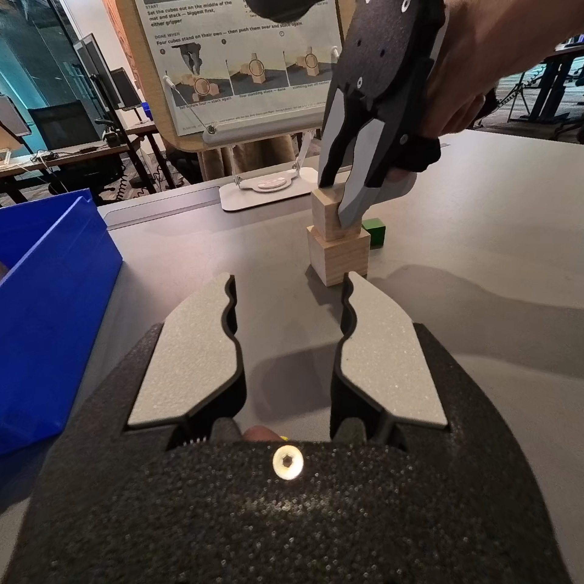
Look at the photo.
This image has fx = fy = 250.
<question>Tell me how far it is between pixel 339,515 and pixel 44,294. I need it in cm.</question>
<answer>26.0 centimetres</answer>
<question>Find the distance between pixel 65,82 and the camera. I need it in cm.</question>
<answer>421.4 centimetres</answer>
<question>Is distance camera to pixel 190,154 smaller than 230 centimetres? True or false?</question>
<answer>true</answer>
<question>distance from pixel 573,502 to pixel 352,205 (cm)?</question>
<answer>21.6 centimetres</answer>
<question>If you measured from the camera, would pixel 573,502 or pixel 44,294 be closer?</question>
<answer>pixel 573,502</answer>
